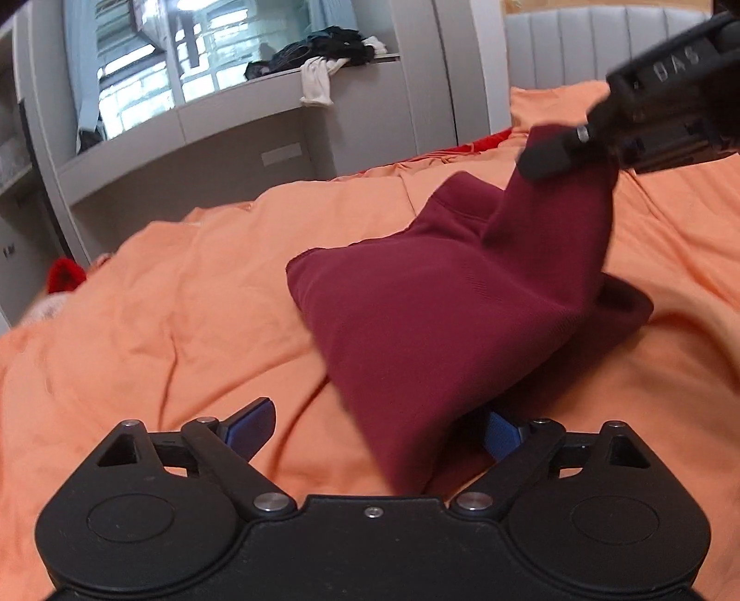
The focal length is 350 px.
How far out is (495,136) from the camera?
4.157 feet

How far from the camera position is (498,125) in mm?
1917

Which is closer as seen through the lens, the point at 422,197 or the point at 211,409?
the point at 211,409

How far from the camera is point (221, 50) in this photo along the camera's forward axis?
1.863 m

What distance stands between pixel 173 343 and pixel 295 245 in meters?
0.190

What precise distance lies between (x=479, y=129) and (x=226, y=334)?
225.0 cm

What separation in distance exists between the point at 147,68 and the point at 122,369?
2.584 metres

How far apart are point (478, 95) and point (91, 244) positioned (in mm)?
2515

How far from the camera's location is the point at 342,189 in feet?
1.848

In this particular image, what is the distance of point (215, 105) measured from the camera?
1.339 meters

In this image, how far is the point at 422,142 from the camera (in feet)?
6.173

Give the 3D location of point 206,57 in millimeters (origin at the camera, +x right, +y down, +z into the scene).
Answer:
(-1285, -2042, 1842)

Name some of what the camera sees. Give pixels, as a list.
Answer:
- maroon garment (443, 318)

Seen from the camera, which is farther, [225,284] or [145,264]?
[145,264]

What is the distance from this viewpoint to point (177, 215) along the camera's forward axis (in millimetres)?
1998

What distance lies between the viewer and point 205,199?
6.683 ft

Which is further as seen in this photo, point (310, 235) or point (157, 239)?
point (157, 239)

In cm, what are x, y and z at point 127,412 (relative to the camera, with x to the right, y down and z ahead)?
(-22.9, 8.1, 25.6)
